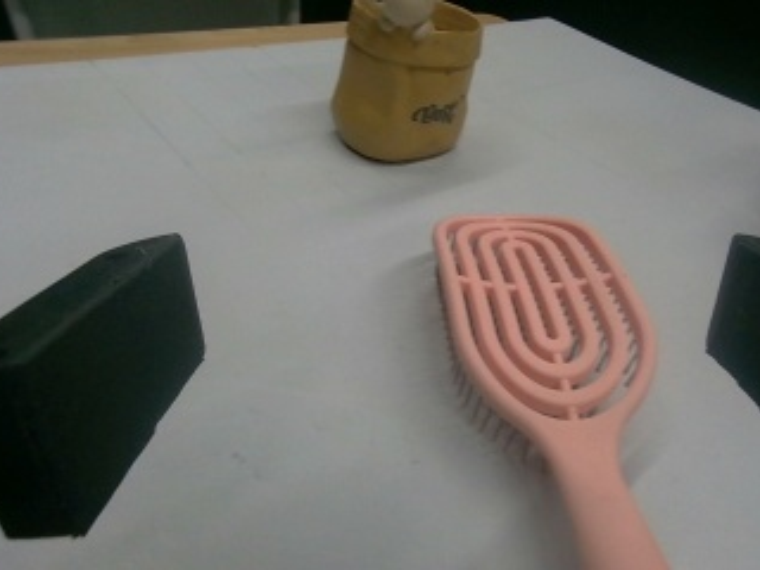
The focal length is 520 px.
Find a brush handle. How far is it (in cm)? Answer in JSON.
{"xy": [616, 542], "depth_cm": 13.7}
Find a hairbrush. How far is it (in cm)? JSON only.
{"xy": [554, 345], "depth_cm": 17.9}
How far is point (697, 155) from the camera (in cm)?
41.0
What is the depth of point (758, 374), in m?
0.08
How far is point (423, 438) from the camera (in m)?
0.18
